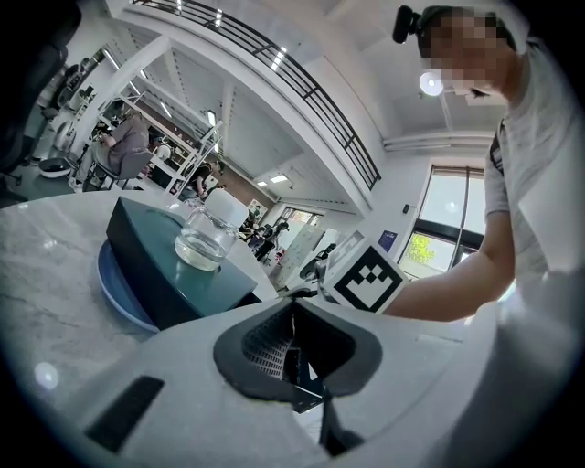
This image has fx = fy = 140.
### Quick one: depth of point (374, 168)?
roughly 3.12 m

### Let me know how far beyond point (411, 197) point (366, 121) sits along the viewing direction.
roughly 0.46 m

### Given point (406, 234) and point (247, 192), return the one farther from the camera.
point (247, 192)

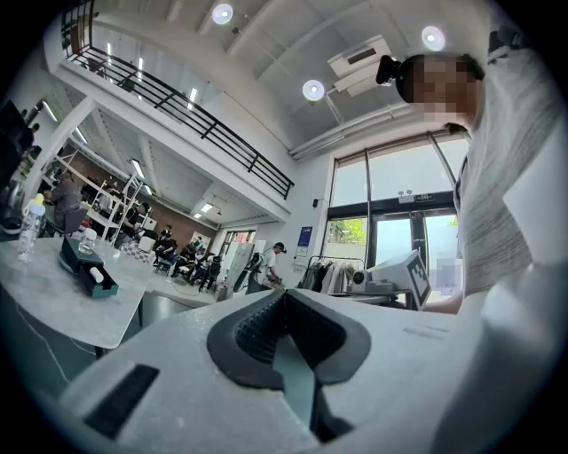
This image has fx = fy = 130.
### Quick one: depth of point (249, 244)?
roughly 3.57 m

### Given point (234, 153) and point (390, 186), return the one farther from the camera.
point (234, 153)

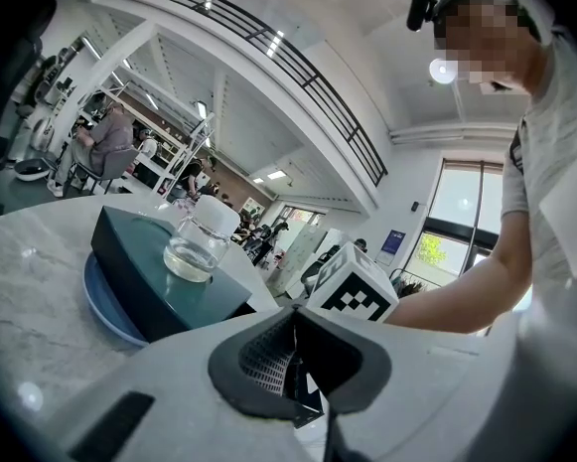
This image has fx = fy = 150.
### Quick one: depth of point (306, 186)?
roughly 4.56 m

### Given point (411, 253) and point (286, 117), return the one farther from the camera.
point (411, 253)

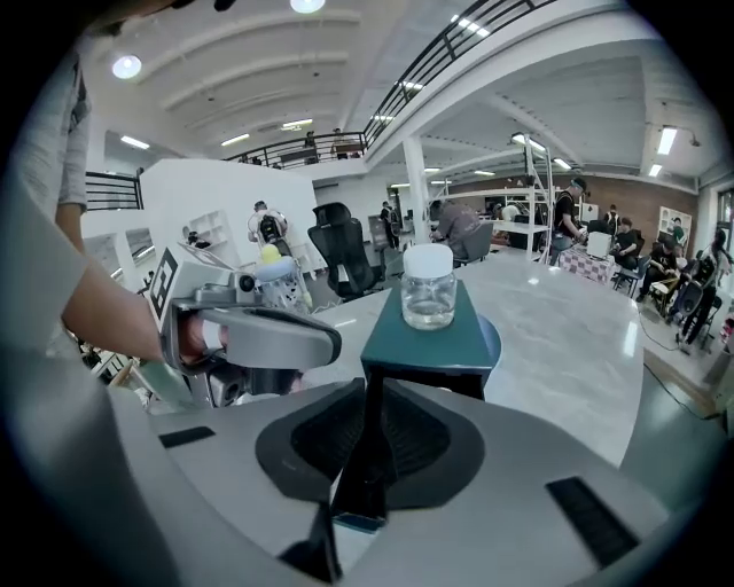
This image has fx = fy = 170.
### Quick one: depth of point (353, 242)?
roughly 1.38 m

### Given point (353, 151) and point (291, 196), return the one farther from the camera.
point (353, 151)

